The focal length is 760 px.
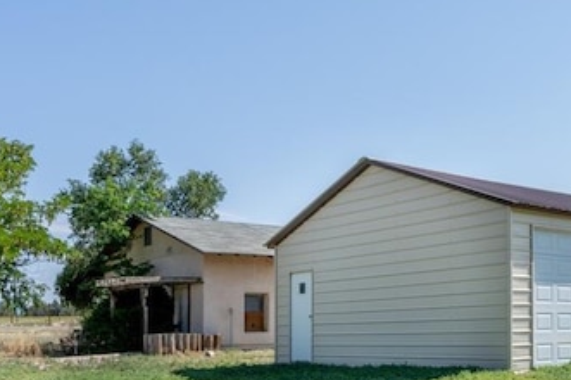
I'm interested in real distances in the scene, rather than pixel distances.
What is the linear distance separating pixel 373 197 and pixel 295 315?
3.54 metres

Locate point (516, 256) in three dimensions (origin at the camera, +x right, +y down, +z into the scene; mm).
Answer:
(3749, 1079, 12053)

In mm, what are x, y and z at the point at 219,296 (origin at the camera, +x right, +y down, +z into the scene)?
(-1868, 3091, 22553)

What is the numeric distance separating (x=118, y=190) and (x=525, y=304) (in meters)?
20.1

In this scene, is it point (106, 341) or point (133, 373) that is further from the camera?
point (106, 341)

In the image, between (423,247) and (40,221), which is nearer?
(423,247)

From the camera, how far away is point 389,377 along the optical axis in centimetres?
1196

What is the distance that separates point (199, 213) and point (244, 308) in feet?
88.0

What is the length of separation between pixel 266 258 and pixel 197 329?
2844 mm

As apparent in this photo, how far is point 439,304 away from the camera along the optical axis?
13.1 meters

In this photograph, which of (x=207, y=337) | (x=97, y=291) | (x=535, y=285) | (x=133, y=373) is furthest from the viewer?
(x=97, y=291)

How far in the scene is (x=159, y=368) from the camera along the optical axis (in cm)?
1599

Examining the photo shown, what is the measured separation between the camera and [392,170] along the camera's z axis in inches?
566

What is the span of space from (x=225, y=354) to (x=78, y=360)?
3.59 m

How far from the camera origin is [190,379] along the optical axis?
13.5 m

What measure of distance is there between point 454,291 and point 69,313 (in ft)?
160

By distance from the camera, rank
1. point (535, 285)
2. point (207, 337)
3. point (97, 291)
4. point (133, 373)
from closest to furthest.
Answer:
point (535, 285) < point (133, 373) < point (207, 337) < point (97, 291)

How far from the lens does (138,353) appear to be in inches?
843

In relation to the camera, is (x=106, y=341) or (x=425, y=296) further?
(x=106, y=341)

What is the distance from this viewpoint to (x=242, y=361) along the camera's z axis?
17.4 metres

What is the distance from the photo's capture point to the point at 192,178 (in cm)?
5014

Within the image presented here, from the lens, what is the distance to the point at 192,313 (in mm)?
22608

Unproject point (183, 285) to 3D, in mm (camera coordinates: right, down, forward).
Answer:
(-2981, 2857, 23213)
